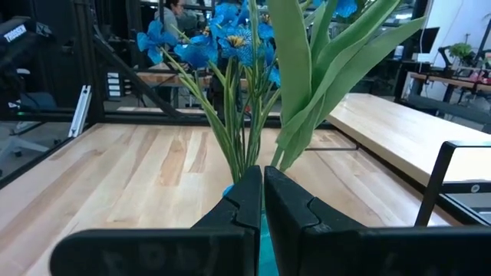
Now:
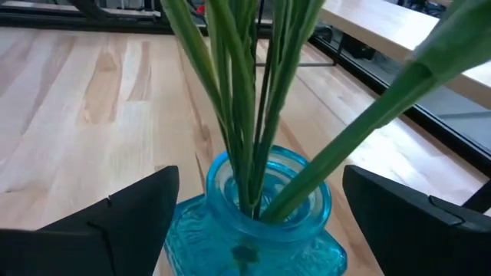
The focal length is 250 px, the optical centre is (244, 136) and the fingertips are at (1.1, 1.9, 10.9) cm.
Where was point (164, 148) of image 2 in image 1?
[209, 204]
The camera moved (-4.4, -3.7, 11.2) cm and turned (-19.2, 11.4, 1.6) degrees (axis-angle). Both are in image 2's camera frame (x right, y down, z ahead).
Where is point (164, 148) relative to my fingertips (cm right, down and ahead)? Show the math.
Match in image 1: (209, 204)
Lens distortion: small
With the camera's turn undone = (209, 204) rotated by (19.2, -11.4, -1.6) degrees = (159, 121)
Disparity in y = 121 - 148 = -27 px
Pixels from centre = 121 - 136 = -15 px
Depth = (focal length * move down - pixels from centre * move ahead) / disparity = (250 * (-3.7) - (-15) * 11.2) / (-27) = (-925 - (-168)) / (-27) = -757 / (-27) = 28.0 cm
Right of the camera = (x - centre x) * depth / focal length = (164 - 244) * 28.0 / 250 = -9.0 cm
Down from the camera = (y - centre y) * depth / focal length = (148 - 136) * 28.0 / 250 = 1.3 cm
Offset = (right, down, depth) - fingertips = (-9.0, 1.3, 28.0) - (1.1, 1.9, 10.9) = (-10.1, -0.6, 17.1) cm
Would the fingertips close on that exact spot? no
